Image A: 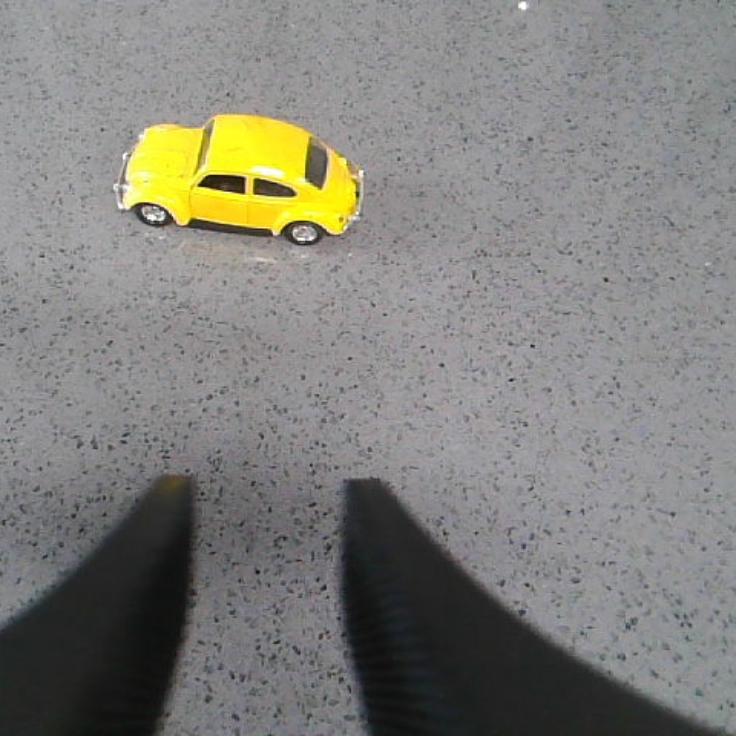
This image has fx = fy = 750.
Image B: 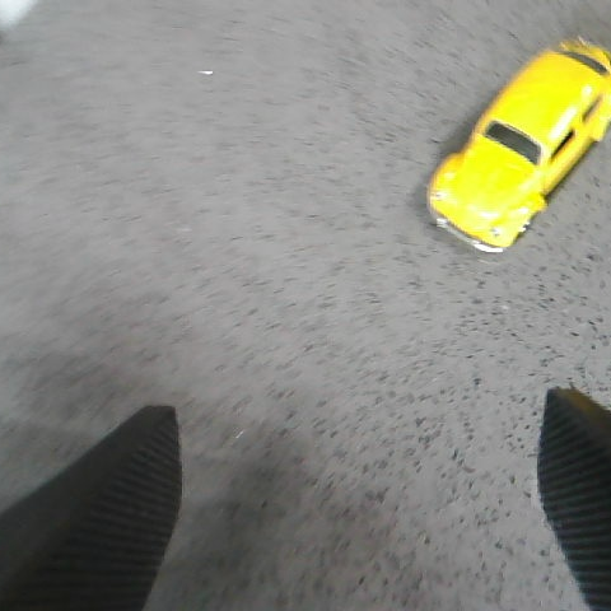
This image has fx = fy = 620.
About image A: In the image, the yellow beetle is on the left.
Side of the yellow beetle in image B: right.
